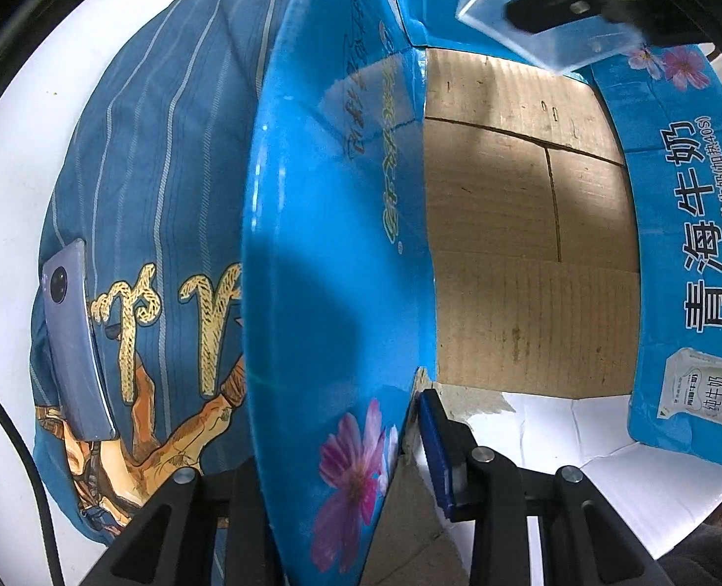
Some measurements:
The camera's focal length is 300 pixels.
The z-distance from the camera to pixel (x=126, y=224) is 145 mm.
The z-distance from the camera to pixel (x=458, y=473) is 68 mm.
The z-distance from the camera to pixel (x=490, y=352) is 143 mm.
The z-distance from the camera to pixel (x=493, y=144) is 151 mm.
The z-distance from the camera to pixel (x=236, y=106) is 150 mm.
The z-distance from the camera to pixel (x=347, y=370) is 67 mm.
